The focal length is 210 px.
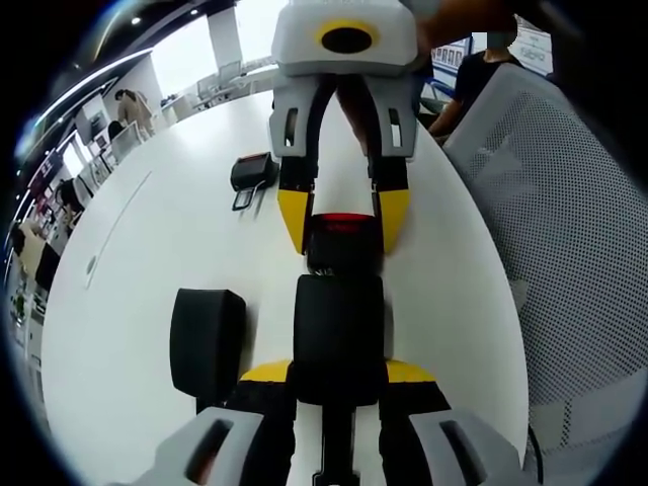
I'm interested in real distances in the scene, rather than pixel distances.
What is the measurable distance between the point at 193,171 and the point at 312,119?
25.2 cm

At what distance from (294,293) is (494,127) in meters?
0.30

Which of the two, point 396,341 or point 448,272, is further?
point 448,272

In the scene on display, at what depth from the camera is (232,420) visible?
50mm

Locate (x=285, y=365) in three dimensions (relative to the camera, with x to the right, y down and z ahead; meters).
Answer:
(-0.026, 0.054, 0.098)

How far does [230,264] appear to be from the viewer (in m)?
0.17

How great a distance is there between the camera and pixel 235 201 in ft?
0.68

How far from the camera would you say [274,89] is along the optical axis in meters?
0.11

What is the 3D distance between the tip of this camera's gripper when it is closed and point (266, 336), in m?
0.06

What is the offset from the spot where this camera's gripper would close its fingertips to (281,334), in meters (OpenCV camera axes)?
(-0.041, -0.007, 0.024)

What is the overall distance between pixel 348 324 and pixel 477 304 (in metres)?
0.11

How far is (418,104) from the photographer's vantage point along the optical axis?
11.1 cm

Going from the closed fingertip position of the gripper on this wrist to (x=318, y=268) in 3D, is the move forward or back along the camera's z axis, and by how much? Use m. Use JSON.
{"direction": "forward", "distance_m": 0.035}

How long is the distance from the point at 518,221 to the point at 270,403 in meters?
0.27

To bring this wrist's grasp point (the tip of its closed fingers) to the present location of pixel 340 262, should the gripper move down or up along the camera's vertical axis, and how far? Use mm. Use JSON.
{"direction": "up", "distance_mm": 56}

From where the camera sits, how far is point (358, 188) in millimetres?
210

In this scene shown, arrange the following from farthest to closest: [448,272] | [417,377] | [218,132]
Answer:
[218,132], [448,272], [417,377]

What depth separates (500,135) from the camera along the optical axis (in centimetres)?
17.3

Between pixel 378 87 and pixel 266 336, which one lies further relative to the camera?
pixel 266 336

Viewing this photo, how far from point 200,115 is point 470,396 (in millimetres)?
857

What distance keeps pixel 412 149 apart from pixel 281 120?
92mm

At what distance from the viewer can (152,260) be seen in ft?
0.59

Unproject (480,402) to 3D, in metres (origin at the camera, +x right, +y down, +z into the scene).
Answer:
(0.103, 0.102, 0.102)

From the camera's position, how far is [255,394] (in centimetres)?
6.9

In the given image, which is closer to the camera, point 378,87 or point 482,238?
point 378,87

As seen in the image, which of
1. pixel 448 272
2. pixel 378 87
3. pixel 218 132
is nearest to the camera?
pixel 378 87

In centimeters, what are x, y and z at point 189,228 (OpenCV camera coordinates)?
(-16.3, -3.5, 19.8)
